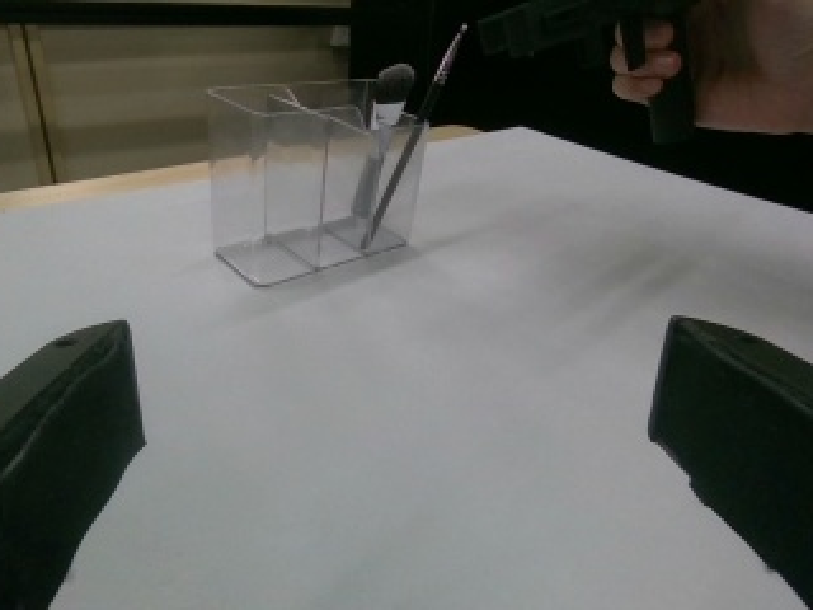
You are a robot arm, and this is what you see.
The organizer width? Answer in centimetres. Reply in plain English. 13.0 cm or so.
What distance is there between the pen @ (369, 240) and the organizer @ (301, 163)? Answer in centimetres. Reply in plain English. They're about 8.3 cm apart.
Okay, the organizer versus the pen @ (369, 240): which one's closer to the camera? Reply in plain English. The organizer is closest.
